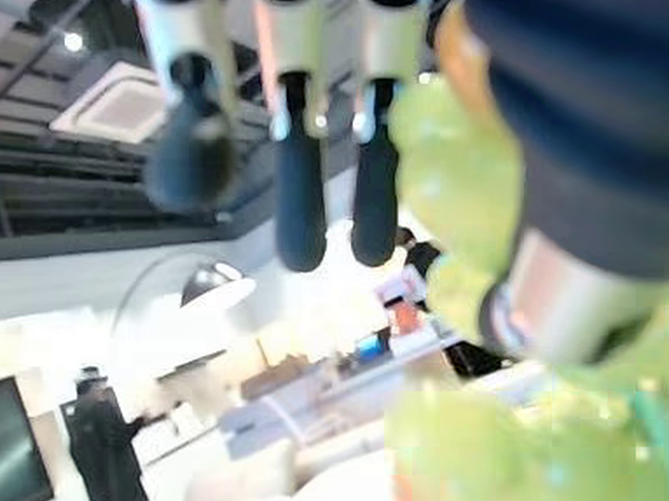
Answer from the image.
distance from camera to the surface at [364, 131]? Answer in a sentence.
Seen from the camera, the surface at [364, 131] lies at a depth of 11.1 cm.
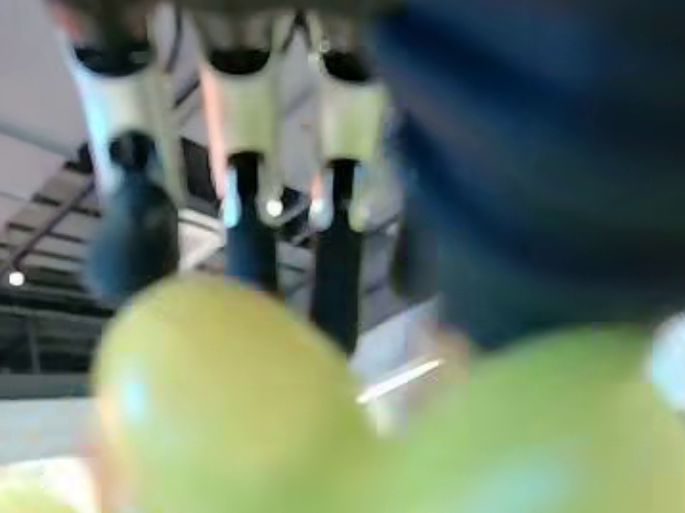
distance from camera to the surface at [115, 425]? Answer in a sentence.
Seen from the camera, the surface at [115, 425] lies at a depth of 7.6 cm.
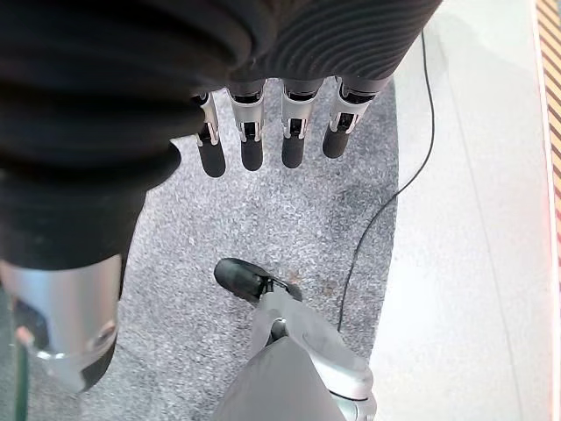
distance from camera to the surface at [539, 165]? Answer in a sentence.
Seen from the camera, the surface at [539, 165] lies at a depth of 69.9 cm.
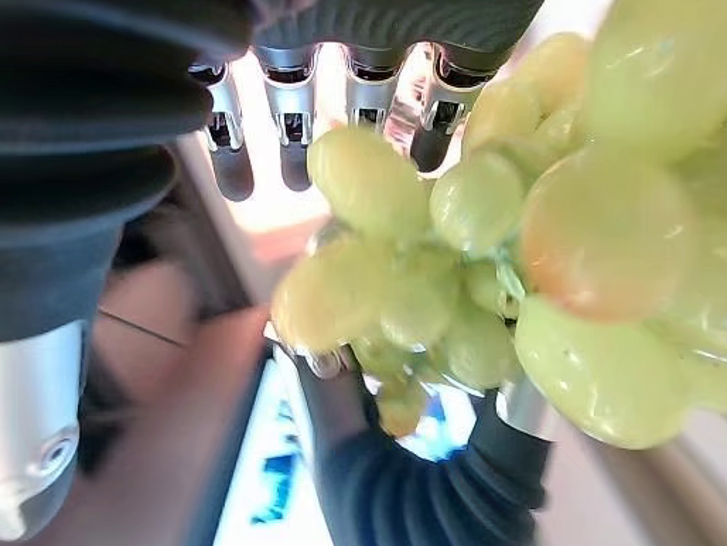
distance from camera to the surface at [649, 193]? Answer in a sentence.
Seen from the camera, the surface at [649, 193] lies at a depth of 8.7 cm.
